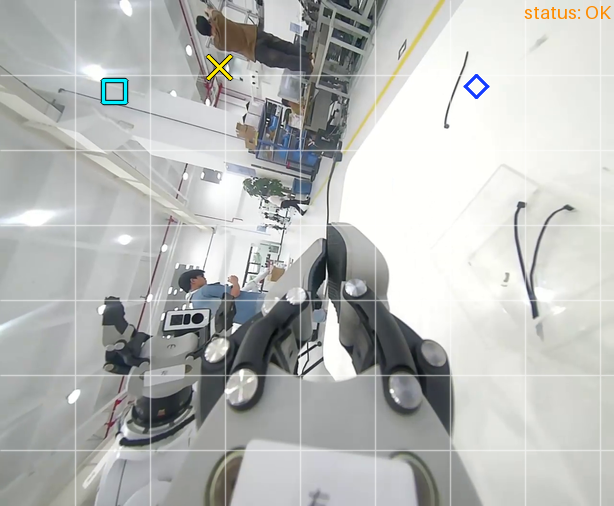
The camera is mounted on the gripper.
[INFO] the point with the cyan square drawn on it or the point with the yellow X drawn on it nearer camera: The point with the cyan square drawn on it
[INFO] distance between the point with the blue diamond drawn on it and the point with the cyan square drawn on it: 5.60 metres
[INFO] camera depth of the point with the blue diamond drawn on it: 0.24 metres
